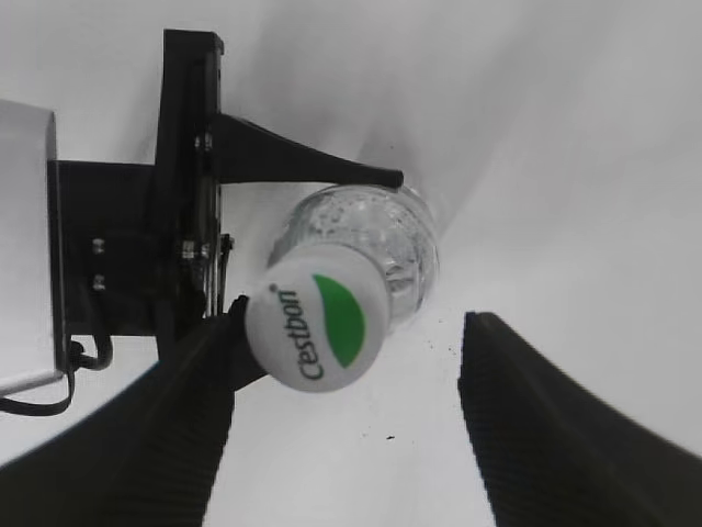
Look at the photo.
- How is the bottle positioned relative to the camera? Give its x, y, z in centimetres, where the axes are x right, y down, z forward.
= [0.0, 0.6, 11.6]
